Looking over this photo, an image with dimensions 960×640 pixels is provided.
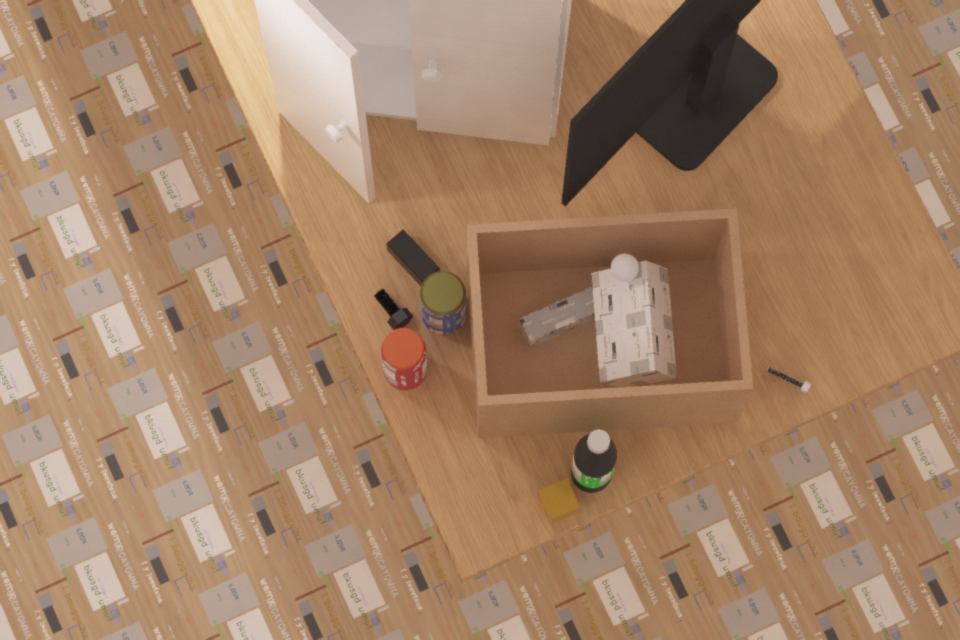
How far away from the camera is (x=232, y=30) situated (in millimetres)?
4018

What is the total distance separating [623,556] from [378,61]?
3.524ft

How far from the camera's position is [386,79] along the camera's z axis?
3.986m

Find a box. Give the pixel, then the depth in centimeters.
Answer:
[634,327], 376.7 centimeters

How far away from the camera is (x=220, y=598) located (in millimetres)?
4568

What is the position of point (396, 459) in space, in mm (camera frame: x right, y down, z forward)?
(-146, 244, 4629)

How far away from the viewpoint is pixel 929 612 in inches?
179.73

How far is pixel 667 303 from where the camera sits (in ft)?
12.489

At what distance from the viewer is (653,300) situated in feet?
12.376

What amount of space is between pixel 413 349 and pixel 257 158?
1.105 meters

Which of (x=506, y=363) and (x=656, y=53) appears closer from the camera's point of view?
(x=656, y=53)

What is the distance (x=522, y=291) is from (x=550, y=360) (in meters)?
0.112

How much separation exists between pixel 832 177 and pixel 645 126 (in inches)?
11.40

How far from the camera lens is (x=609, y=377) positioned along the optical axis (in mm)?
3775

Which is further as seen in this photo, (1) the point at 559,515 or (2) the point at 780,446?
(2) the point at 780,446

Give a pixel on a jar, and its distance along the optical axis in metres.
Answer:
(404, 359), 3.752 metres

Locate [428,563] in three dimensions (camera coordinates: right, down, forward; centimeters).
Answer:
(-8.9, 42.1, 458.4)

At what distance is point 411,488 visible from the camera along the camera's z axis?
461.6 centimetres

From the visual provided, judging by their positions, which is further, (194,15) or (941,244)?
(194,15)
